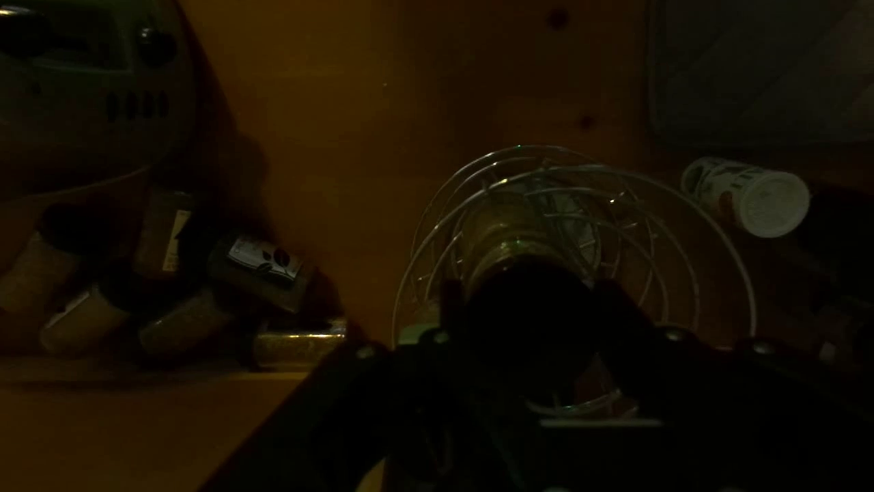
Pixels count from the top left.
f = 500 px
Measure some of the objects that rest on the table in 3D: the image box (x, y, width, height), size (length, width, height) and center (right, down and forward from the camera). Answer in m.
white plastic container: [681, 157, 129, 81]; [0.042, 0.039, 0.092]; [0.207, -0.040, 0.351] m

